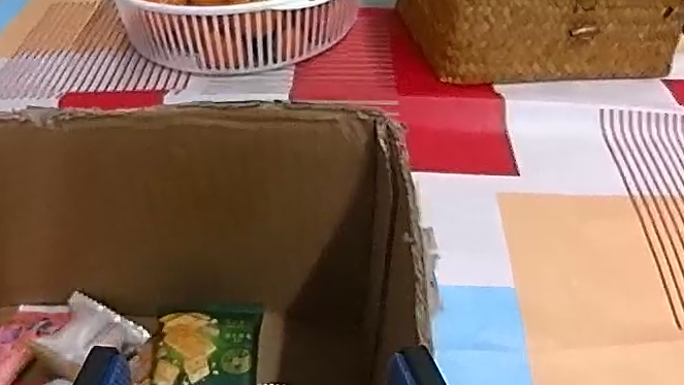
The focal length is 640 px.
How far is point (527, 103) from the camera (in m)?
0.487
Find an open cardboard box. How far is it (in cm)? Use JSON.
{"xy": [147, 193], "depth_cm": 28.3}
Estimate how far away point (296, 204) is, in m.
0.280
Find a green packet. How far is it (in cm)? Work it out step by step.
Position in the image: (202, 381)
Edges: (152, 375), (255, 382)
Apparent size = sqrt((255 - 152)^2 + (382 - 375)^2) = 103 px
Actual size ≈ 4.6 cm
Depth = focal length * actual size / apparent size = 640 * 4.6 / 103 = 28.6 cm
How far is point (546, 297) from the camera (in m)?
0.349
